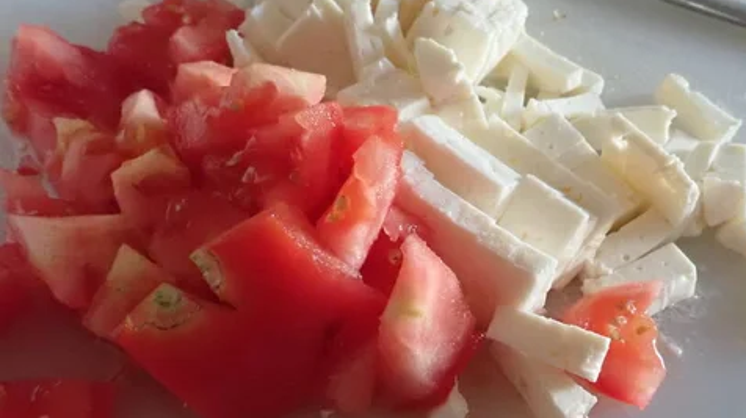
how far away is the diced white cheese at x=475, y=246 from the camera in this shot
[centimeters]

Approximately 27 centimeters

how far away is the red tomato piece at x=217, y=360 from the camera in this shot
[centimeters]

Approximately 26 centimeters

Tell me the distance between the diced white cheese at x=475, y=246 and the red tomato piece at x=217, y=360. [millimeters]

Approximately 53 millimeters

